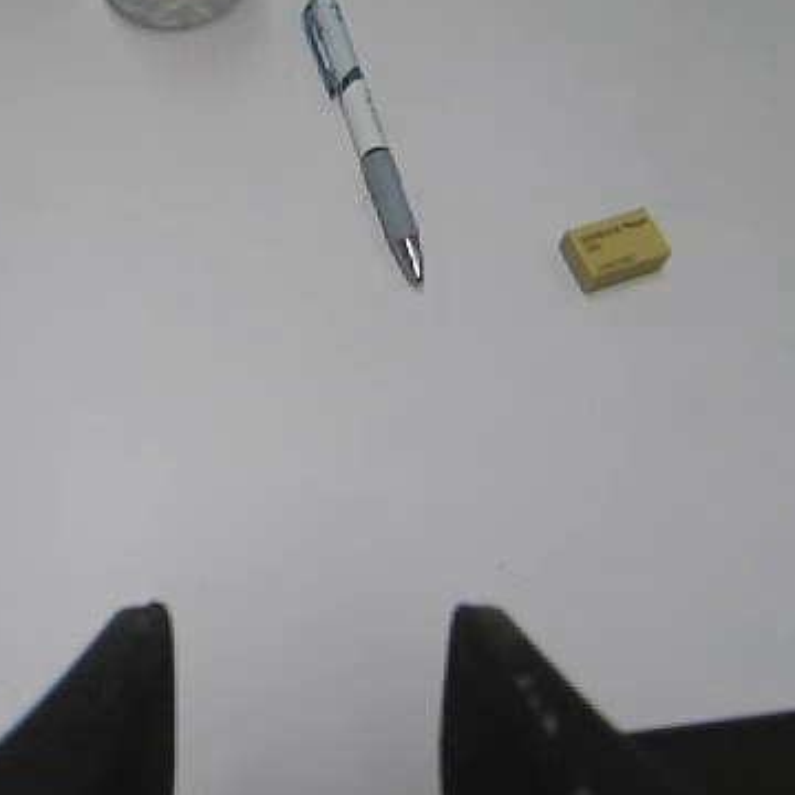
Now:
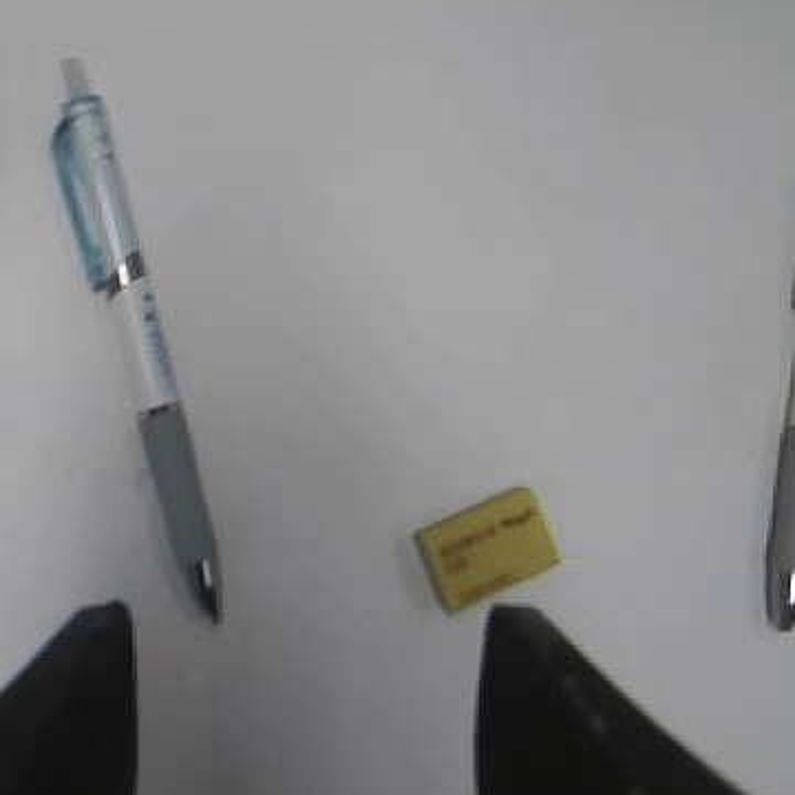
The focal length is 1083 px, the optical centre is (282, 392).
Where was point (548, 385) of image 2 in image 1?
[651, 161]
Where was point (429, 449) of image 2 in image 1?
[566, 194]
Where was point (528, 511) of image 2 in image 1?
[643, 219]
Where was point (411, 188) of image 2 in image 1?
[543, 48]
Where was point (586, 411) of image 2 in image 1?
[681, 178]
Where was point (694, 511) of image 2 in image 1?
[772, 244]
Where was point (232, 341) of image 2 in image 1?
[423, 125]
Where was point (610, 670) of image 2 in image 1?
[718, 341]
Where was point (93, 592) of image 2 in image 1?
[329, 262]
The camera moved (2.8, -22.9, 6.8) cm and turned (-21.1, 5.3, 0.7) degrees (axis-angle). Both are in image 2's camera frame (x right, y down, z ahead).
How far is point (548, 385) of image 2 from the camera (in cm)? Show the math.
In image 1: (651, 161)
Lens distortion: small
Corrected for the turn = (651, 161) rotated by (21.1, -5.3, -0.7) degrees = (586, -305)
Disparity in y = -305 - 385 = -690 px
Pixels from centre = -305 - 392 = -697 px
Depth = (focal length * move down - pixels from centre * move ahead) / disparity = (1083 * (-22.9) - (-697) * 6.8) / (-690) = (-24800.7 - (-4739.6)) / (-690) = -20061.1 / (-690) = 29.1 cm
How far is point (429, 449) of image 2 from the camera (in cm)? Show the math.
In image 1: (566, 194)
Lens distortion: small
Corrected for the turn = (566, 194) rotated by (21.1, -5.3, -0.7) degrees = (489, -264)
Disparity in y = -264 - 449 = -713 px
Pixels from centre = -264 - 392 = -656 px
Depth = (focal length * move down - pixels from centre * move ahead) / disparity = (1083 * (-22.9) - (-656) * 6.8) / (-713) = (-24800.7 - (-4460.8)) / (-713) = -20339.9 / (-713) = 28.5 cm
